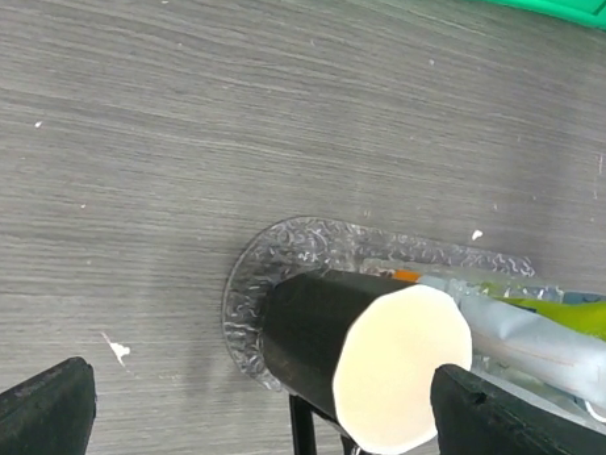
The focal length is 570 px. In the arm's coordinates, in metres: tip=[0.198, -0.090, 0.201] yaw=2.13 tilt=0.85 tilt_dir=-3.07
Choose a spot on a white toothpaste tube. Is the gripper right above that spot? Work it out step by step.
White toothpaste tube: at (605, 374)
Where the gripper would land: (105, 289)
Error right in the picture ~ 0.207 m
Error up in the picture ~ -0.036 m
Picture right, in the arm's axes = (cos(yaw), sin(yaw)) = (cos(2.13), sin(2.13)) = (-0.531, 0.848)
Picture up, in the arm's axes = (-sin(yaw), cos(yaw)) = (-0.848, -0.531)
Move = error right * picture right + error up * picture up = 0.207 * (-0.531, 0.848) + (-0.036) * (-0.848, -0.531) = (-0.079, 0.195) m
New position = tip + move = (0.198, -0.090) + (-0.079, 0.195) = (0.119, 0.105) m
Distance to move = sqrt((-0.079)**2 + 0.195**2) = 0.210 m
Lined up (within 0.02 m)? 0.210 >= 0.02, so no
